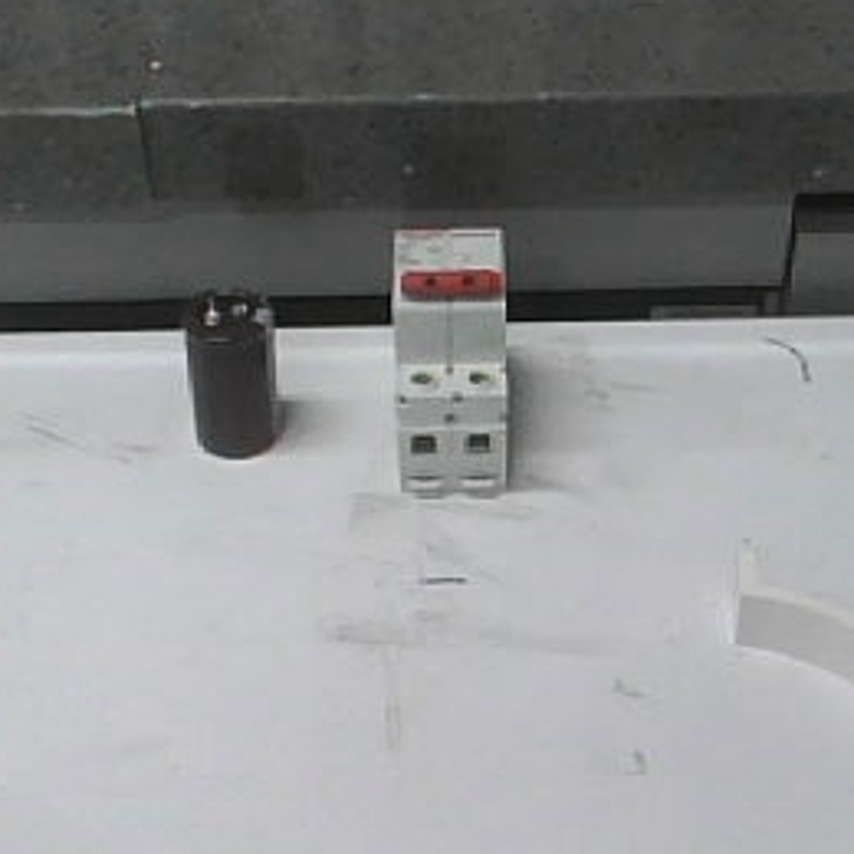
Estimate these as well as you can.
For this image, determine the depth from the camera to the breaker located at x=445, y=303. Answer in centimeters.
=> ~49.4 centimeters
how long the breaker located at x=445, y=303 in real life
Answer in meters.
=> ~0.084 meters
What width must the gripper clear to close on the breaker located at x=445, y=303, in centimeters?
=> ~3.4 centimeters
